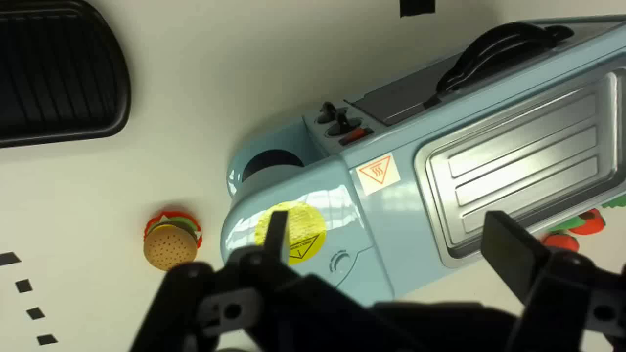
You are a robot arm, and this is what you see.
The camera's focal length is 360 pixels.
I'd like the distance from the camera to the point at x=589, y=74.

It's 31.9 cm away.

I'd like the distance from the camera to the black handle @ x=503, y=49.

It's 32.0 cm away.

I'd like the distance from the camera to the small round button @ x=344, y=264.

It's 34.4 cm away.

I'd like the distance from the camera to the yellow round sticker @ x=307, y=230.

It's 32.4 cm away.

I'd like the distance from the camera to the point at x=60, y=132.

It's 42.1 cm away.

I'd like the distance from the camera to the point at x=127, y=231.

It's 50.6 cm away.

